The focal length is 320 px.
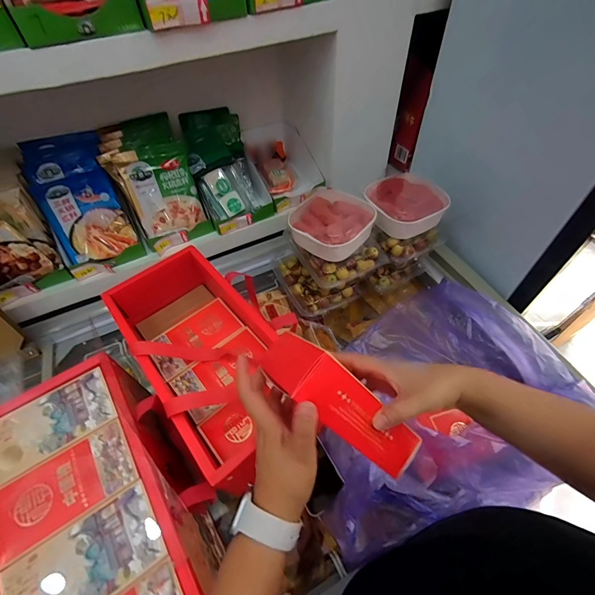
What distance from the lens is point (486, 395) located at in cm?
32.4

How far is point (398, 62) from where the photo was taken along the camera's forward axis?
759 mm

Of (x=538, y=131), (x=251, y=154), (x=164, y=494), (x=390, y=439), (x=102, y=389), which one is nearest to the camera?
(x=390, y=439)

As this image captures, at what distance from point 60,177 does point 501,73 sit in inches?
40.20

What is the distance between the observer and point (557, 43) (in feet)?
1.760

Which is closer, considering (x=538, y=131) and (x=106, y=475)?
(x=106, y=475)

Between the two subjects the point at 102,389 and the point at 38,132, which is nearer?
the point at 102,389

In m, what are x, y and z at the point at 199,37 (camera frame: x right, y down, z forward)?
(-0.169, -0.451, 0.550)

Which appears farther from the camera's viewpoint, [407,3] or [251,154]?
[251,154]

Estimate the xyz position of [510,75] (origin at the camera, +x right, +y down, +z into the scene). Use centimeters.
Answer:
(43.1, -45.0, 64.3)

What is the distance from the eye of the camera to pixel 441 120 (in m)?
0.824

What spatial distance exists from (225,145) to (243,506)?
2.818ft

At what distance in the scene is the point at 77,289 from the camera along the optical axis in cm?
77.7

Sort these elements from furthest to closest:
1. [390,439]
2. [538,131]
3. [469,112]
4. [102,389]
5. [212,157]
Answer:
[212,157], [469,112], [538,131], [102,389], [390,439]

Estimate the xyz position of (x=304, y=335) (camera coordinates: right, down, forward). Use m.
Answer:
(0.016, 0.085, 0.717)

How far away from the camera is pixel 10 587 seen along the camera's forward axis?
1.142 feet

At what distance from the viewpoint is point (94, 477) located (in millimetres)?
408

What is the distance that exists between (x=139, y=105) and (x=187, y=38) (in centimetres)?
35.0

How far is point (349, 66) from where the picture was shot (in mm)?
718

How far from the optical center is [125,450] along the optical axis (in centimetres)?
42.7

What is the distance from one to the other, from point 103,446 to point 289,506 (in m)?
0.300

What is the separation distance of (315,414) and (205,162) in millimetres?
812

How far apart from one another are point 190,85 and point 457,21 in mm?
643
